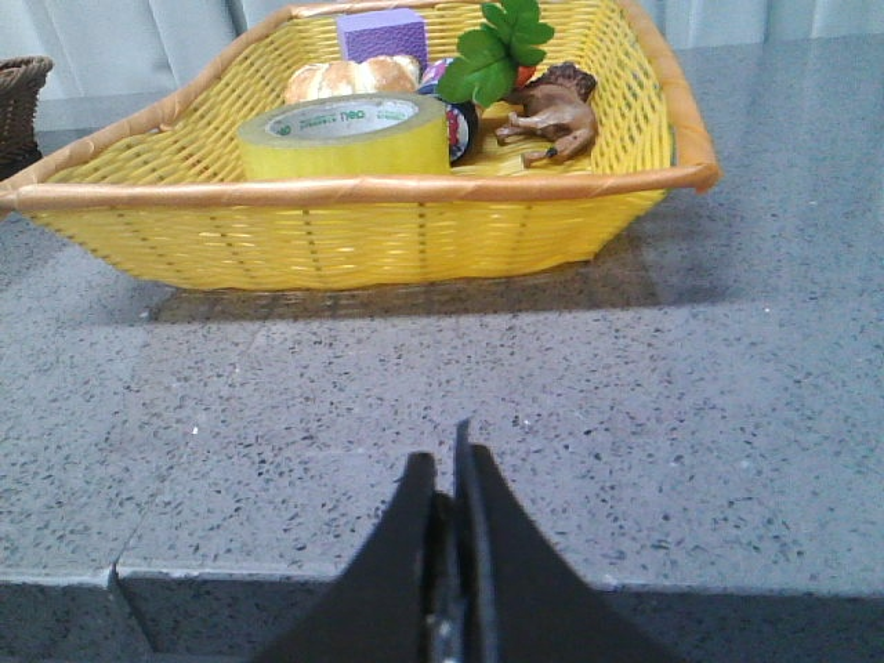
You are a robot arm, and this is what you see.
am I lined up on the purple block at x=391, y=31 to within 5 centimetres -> Nope.
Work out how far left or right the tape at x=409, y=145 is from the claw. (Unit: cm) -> 1.9 centimetres left.
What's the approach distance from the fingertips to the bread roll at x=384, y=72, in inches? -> Approximately 15.4 inches.
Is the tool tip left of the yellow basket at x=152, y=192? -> Nope.
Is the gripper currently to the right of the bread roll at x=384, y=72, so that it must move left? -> Yep.
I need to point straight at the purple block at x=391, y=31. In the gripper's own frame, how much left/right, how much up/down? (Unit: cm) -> 4.0 centimetres left, 9.0 centimetres up.
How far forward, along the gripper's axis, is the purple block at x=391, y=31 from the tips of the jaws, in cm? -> Approximately 43.8 centimetres.
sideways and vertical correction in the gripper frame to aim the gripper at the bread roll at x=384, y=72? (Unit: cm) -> 4.2 centimetres left, 6.3 centimetres up.
